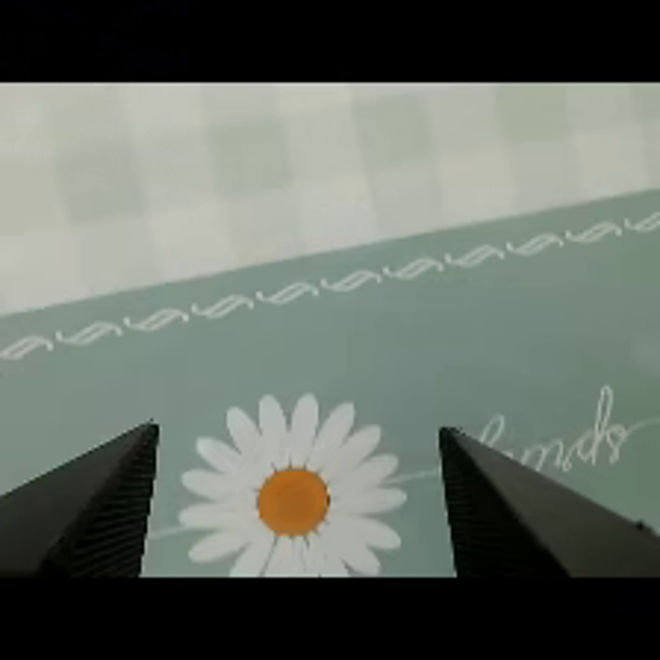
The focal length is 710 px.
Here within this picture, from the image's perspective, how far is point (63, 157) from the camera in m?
0.361

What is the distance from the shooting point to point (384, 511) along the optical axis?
15.04 inches

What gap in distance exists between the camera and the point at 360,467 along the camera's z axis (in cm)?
38.0

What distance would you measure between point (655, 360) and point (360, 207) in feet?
0.622

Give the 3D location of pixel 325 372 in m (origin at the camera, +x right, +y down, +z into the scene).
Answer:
(0.010, 0.017, 0.378)

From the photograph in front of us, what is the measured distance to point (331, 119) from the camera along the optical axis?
0.377 metres

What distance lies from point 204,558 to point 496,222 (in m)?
0.239

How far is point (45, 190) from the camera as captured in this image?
0.360 meters

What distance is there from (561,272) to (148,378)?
0.233 m

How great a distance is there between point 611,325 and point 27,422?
1.049 feet

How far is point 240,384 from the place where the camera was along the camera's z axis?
0.373 m

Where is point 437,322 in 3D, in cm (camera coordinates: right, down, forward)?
(7.1, -1.0, 38.6)

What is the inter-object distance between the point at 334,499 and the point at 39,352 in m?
0.171

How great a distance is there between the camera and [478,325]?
15.30 inches

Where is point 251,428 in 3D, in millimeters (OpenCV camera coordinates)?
(-29, 46, 373)

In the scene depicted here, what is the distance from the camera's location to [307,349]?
377 millimetres

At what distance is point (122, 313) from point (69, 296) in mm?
28

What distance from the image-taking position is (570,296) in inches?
15.56
